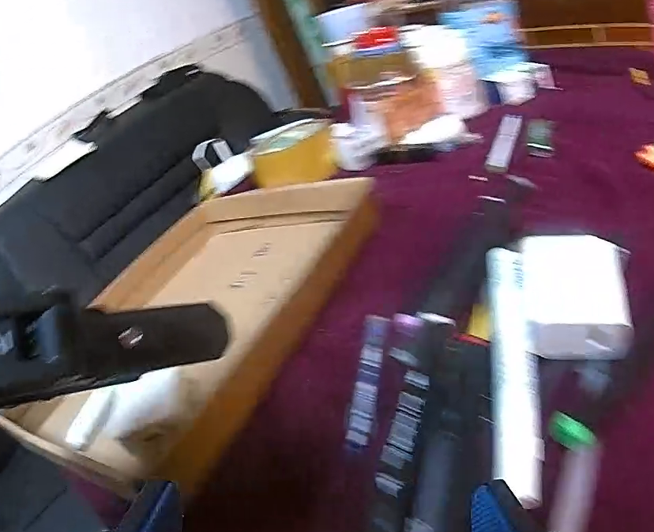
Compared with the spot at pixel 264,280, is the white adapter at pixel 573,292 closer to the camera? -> Yes
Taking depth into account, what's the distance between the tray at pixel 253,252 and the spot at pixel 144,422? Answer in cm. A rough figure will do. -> 22 cm
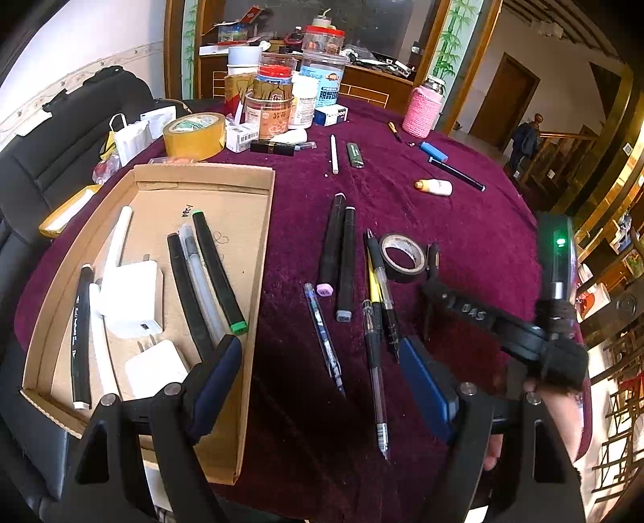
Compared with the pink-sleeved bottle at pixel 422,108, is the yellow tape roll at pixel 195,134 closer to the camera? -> Yes
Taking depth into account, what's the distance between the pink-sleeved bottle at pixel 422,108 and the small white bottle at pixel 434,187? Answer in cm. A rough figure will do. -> 31 cm
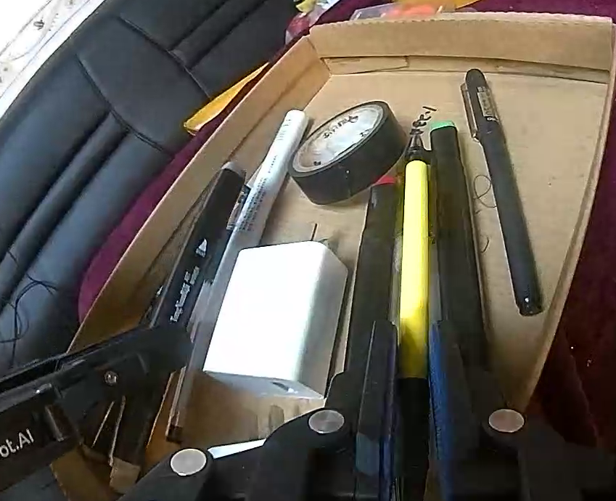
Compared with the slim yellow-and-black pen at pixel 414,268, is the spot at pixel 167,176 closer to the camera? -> No
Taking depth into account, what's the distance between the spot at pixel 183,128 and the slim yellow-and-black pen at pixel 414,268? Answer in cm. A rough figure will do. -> 100 cm
